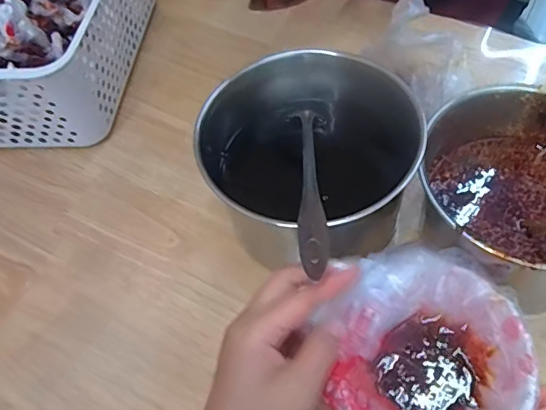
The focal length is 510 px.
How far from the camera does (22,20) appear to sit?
1.824 ft

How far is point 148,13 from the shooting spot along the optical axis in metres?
0.621

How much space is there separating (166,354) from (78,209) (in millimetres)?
176

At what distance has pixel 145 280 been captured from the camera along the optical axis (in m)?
0.449

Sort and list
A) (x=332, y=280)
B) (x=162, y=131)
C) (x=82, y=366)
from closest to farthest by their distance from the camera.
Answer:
1. (x=332, y=280)
2. (x=82, y=366)
3. (x=162, y=131)

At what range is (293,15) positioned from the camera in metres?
0.614

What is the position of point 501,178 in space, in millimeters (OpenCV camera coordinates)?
(192, -23, 409)

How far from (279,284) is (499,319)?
0.153m

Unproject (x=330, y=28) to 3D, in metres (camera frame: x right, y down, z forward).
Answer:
(0.075, -0.225, 0.623)

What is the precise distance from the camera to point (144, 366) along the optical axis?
0.412 m

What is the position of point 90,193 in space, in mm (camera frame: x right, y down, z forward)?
(-177, -13, 512)

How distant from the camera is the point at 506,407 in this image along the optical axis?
309 mm

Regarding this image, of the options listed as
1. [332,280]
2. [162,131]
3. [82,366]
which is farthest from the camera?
[162,131]

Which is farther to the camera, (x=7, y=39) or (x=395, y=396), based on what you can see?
(x=7, y=39)

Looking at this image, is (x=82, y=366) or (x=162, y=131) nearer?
(x=82, y=366)

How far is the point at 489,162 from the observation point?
1.378 feet

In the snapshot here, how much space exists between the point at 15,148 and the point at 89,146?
74 millimetres

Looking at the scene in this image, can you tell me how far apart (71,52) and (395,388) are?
1.236ft

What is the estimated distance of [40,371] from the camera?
1.352ft

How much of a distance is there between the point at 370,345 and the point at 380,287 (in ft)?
0.121

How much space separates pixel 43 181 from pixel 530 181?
457mm

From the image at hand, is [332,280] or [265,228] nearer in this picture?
[332,280]

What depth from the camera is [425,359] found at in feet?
1.129
